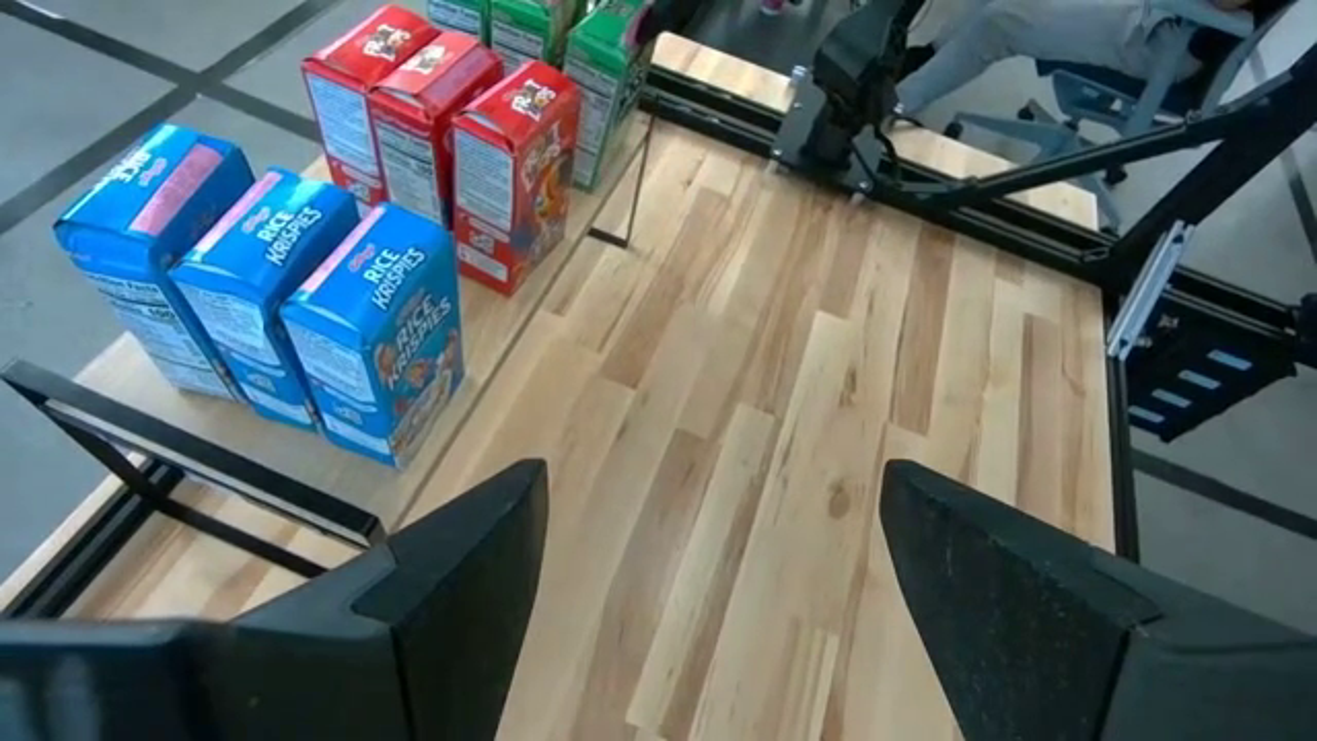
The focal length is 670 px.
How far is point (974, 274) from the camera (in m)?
0.763
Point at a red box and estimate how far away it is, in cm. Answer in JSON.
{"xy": [515, 130], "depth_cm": 34.6}
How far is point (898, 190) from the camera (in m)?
0.790
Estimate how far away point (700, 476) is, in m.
0.561
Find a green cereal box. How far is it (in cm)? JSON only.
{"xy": [606, 68], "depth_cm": 42.4}
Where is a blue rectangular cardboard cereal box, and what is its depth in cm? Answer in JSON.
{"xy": [285, 225], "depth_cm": 28.5}
